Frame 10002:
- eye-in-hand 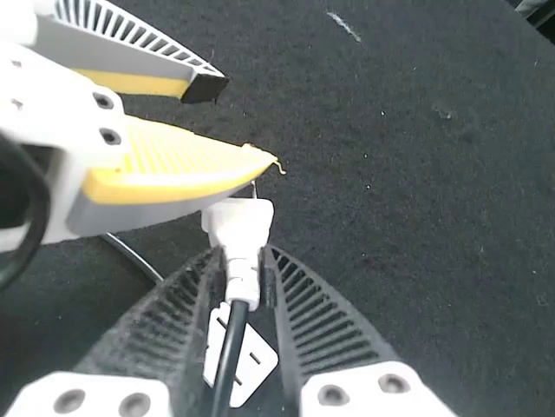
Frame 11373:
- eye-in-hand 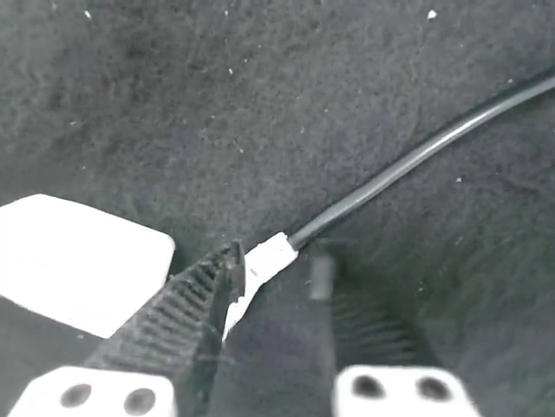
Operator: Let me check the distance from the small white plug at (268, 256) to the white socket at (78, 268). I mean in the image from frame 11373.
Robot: Approximately 62 mm.
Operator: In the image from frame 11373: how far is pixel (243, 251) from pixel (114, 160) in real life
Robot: Approximately 47 mm.
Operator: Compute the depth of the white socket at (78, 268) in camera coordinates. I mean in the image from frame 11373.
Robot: Approximately 129 mm.
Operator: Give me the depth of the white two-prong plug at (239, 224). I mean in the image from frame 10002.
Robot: Approximately 131 mm.
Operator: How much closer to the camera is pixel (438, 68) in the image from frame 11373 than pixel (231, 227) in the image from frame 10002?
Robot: 27 mm.
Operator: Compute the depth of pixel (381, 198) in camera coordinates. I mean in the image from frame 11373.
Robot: Approximately 116 mm.
